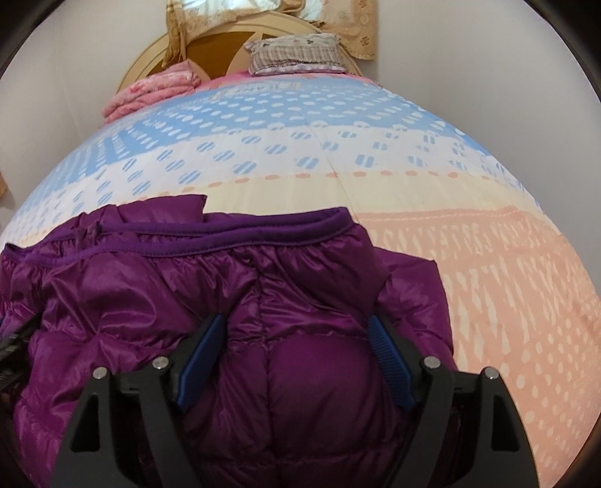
Operator: i need the depth for the point at (x=311, y=163)
(in millimeters) Tell me briefly.
Robot: Approximately 243 millimeters.
Operator: the point at (x=140, y=88) vs the point at (x=463, y=176), which is further away
Tell me briefly.
Robot: I think the point at (x=140, y=88).
Operator: I'd like the distance from the camera to the point at (x=98, y=261). (in millimeters) Tell me briefly.
Robot: 101 millimeters from the camera.
Operator: Estimate, in the real 3D scene, the distance from the point at (x=463, y=176) to the point at (x=361, y=427). (in millimeters) Tell me briefly.
Robot: Close to 297 millimeters.
Operator: What is the true 3D distance from the point at (x=140, y=88) to the point at (x=311, y=163), in millimeters? Tell me briefly.
Robot: I get 1257 millimeters.
Operator: In this image, is the point at (x=371, y=420) over 50 millimeters away from the camera?
Robot: Yep.
Operator: Looking at this photo, would you say the point at (x=361, y=427) is nearer to the camera than the point at (x=100, y=276)?
Robot: Yep.
Operator: Distance between the point at (x=100, y=276) and the point at (x=98, y=261) please
(in millimeters) Tell me briefly.
Robot: About 14 millimeters, straight-line.
